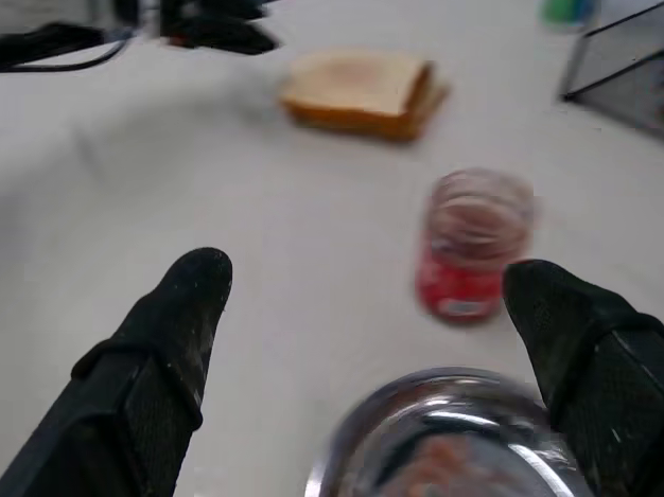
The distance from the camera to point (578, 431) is 74 millimetres.
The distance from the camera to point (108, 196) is 360 millimetres.
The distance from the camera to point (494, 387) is 213 millimetres.
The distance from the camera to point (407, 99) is 387 millimetres.
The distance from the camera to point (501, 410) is 213 millimetres.
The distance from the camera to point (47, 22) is 304 millimetres.
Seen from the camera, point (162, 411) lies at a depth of 66 millimetres.
